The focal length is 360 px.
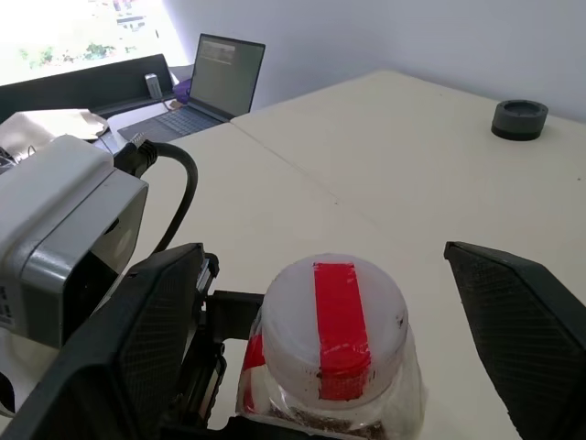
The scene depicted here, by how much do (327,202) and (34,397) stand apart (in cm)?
40.2

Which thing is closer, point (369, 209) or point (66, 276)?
point (66, 276)

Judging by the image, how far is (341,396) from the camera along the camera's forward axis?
7.9cm

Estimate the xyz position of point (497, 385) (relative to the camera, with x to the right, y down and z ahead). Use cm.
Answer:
(4.6, 3.6, 7.9)

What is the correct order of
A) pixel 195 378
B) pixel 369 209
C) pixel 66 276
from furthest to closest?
pixel 369 209, pixel 195 378, pixel 66 276

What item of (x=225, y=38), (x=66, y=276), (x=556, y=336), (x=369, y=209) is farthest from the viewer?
(x=225, y=38)

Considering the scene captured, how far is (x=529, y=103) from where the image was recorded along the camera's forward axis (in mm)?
536

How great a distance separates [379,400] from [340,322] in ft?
0.075

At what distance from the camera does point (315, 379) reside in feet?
0.252

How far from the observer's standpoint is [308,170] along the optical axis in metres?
0.504

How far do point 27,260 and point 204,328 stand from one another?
0.077 meters

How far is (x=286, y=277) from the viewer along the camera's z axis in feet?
0.304

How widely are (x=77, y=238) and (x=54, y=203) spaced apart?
11 millimetres

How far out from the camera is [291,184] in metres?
0.478

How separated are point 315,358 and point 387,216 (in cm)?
35.1

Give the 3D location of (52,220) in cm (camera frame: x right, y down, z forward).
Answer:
(-6.2, 0.0, 9.3)

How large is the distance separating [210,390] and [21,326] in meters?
0.075

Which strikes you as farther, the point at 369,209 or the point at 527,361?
the point at 369,209

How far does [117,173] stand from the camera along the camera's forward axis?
0.111 metres

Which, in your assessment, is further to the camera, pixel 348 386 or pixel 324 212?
pixel 324 212

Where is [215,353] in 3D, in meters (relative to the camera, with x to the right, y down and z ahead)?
(-0.031, 0.056, 0.152)

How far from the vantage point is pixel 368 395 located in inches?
3.23

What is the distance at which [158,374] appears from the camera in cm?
7.0
